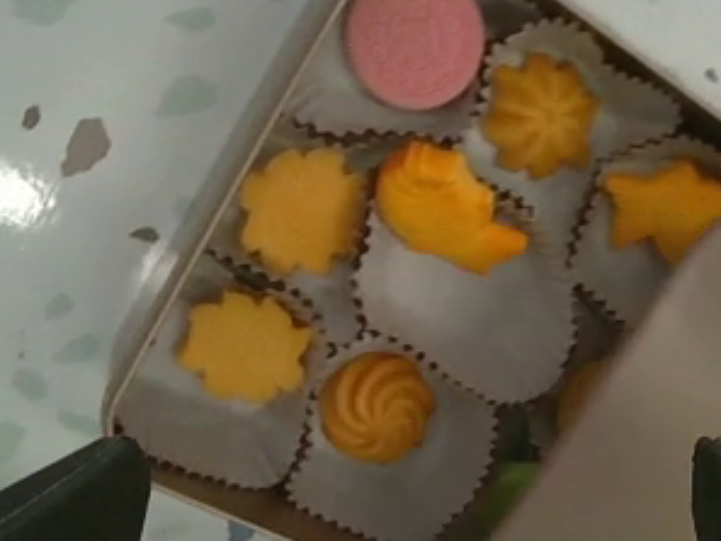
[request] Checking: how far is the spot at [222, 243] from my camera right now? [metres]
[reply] 0.314 m or so.
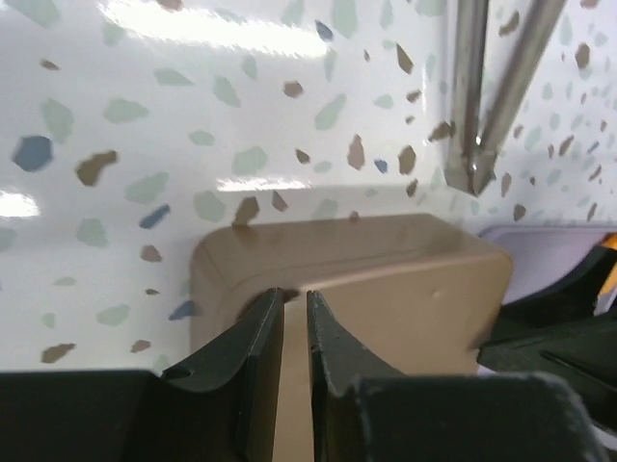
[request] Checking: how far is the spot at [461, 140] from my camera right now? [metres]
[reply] 0.242 m or so.
